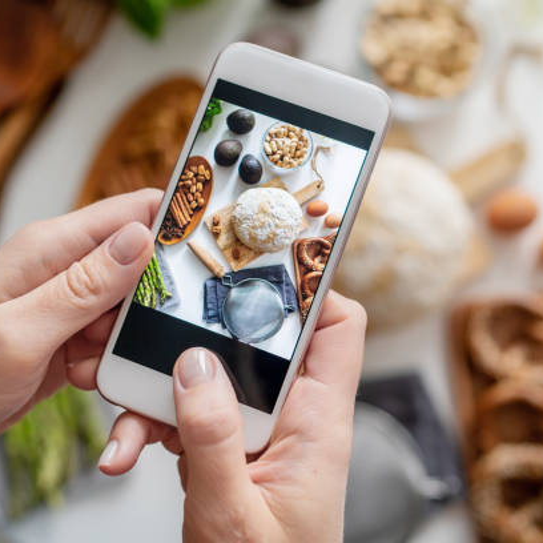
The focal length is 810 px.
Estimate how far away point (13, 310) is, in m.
0.270
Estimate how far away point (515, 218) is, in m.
0.403
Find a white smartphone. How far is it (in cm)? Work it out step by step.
Location: (249, 234)
Edges: (169, 422), (317, 67)
Apparent size = sqrt((317 - 169)^2 + (422 - 67)^2) = 385 px
True size: about 13.4 cm
Depth = focal length * true size / apparent size = 810 * 13.4 / 385 = 28.2 cm
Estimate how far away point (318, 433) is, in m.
0.281
